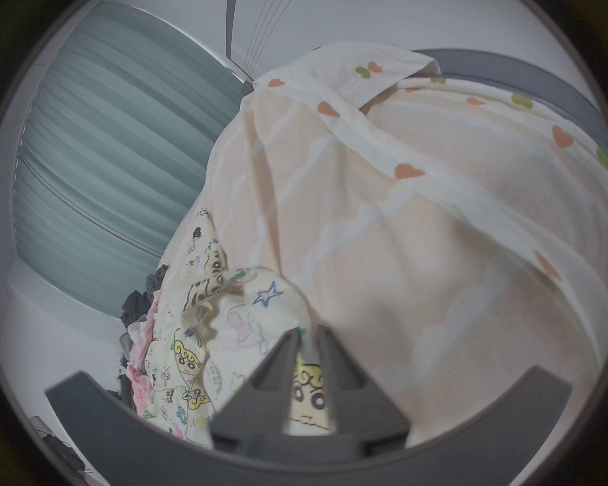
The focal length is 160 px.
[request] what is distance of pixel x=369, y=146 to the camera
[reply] 0.116 meters.
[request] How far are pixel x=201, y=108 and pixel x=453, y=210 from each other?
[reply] 1.594 meters.
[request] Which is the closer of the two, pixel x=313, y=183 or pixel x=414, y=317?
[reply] Pixel x=414, y=317.
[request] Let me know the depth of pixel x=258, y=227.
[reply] 0.135 meters.
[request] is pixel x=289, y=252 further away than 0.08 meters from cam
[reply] Yes.
